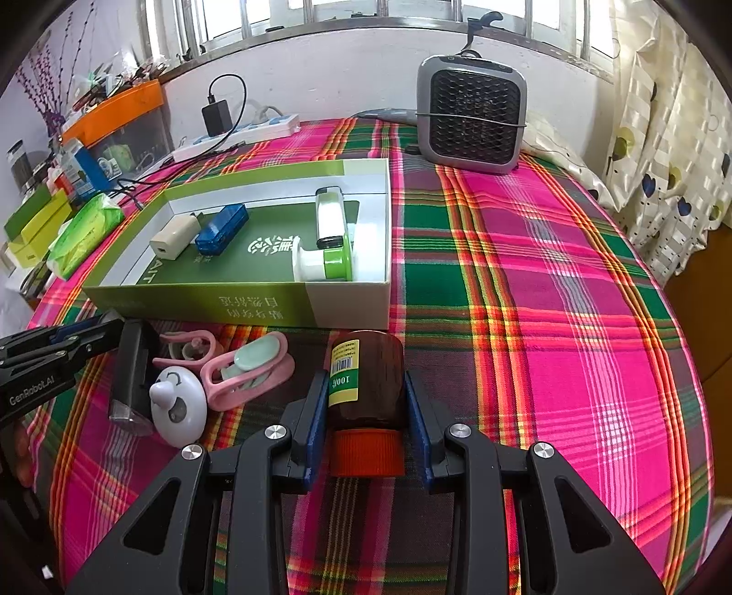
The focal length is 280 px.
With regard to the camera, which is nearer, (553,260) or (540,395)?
(540,395)

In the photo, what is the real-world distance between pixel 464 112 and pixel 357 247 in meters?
0.19

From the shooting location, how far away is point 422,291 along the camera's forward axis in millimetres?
164

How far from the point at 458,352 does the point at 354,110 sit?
52.5 cm

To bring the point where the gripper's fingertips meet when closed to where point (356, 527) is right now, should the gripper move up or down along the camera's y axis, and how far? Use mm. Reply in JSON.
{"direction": "down", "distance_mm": 52}

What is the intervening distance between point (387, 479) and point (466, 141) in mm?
297

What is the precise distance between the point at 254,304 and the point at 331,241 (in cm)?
7.2

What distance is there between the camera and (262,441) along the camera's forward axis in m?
0.07

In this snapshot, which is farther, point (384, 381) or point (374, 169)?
point (374, 169)

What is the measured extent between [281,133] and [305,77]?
163 mm

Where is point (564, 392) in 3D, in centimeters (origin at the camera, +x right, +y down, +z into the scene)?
(10.5, 4.5, 11.6)

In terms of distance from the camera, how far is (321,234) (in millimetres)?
185

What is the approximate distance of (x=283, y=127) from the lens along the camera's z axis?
38.6 cm

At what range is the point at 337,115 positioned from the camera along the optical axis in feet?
1.53

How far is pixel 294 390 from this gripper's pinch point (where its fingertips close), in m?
0.04

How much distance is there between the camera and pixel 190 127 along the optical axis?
1.594 feet

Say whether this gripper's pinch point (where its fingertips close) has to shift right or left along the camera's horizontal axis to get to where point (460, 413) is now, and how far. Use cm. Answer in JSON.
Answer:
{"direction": "right", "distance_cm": 4.3}

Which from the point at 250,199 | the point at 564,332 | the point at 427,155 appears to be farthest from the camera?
the point at 427,155

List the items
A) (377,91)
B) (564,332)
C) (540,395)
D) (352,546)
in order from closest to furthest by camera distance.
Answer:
(352,546), (540,395), (564,332), (377,91)

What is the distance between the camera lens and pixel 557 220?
0.701ft

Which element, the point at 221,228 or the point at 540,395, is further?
the point at 221,228

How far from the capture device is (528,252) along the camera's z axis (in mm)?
184

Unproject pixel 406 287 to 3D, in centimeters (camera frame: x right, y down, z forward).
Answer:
(2.5, -1.2, 16.7)

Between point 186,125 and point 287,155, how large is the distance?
0.44 meters

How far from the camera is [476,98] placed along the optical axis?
206 millimetres

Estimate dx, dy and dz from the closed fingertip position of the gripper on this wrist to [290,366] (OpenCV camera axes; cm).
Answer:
(-3.7, -0.7, 0.3)

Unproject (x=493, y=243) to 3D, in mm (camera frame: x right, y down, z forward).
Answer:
(97, -47, 191)
